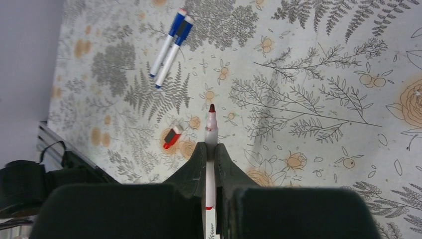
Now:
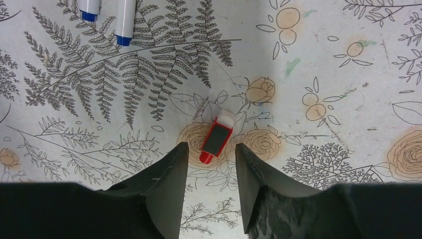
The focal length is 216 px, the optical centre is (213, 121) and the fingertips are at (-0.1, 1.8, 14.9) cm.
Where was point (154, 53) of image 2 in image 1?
[166, 94]
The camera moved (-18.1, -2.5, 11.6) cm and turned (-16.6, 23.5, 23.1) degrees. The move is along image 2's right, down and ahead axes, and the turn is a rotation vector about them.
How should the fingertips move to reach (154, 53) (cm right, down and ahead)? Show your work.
Match in image 1: (166, 94)
Lens distortion: small
Without the rotation = (166, 94) rotated by (16.6, -23.5, -23.1) degrees = (26, 63)
Parallax in x = 26 − 154 = -128 px
Pixels from centre = 26 − 213 = -187 px
Depth = (focal length × move right − pixels from centre × move ahead) / parallax = (216 × (-18.1) − (-187) × 11.6) / (-128) = (-3909.6 − (-2169.2)) / (-128) = -1740.4 / (-128) = 13.6 cm
Right of the camera = (x − centre x) × depth / focal length = (154 − 213) × 13.6 / 216 = -3.7 cm
Down from the camera = (y − centre y) × depth / focal length = (53 − 121) × 13.6 / 216 = -4.3 cm
Offset = (right, down, depth) − fingertips = (-3.7, -4.3, 13.6) − (-0.1, 1.8, 14.9) = (-3.6, -6.1, -1.3) cm
Between the fingers? no
